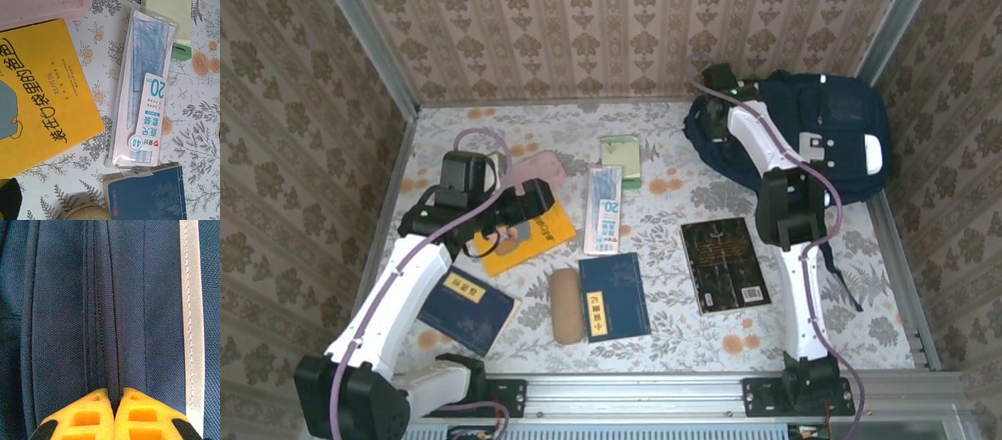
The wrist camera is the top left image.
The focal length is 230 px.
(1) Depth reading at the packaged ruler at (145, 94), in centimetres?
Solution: 31.4
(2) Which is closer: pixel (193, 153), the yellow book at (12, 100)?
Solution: yellow book at (12, 100)
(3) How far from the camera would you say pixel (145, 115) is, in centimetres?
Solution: 31.5
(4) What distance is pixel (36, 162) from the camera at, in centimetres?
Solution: 25.1
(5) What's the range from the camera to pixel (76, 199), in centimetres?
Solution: 27.5
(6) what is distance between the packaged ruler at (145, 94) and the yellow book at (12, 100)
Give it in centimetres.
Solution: 16.9
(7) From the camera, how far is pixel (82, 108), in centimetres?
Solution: 27.6
